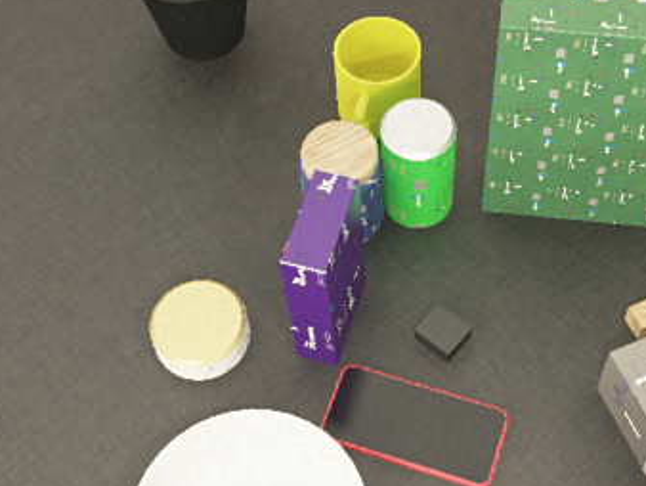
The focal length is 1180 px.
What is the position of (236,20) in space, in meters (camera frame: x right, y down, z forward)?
(-0.088, -0.225, 1.194)

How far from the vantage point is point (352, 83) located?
1.104 m

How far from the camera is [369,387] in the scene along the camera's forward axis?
1028mm

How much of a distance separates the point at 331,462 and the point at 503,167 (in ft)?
0.985

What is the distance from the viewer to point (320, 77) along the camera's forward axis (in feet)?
3.976

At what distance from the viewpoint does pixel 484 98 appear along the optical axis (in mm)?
1186

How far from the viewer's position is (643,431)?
95.0 cm

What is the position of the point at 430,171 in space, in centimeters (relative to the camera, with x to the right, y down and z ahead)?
(9.4, -6.3, 102.9)

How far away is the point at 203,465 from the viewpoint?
99.4 centimetres

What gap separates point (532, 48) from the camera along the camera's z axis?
2.972 feet

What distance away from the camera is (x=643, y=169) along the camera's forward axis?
102.1 centimetres

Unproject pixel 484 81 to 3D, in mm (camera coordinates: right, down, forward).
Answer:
(164, -164, 1197)

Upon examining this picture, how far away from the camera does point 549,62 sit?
0.916 m
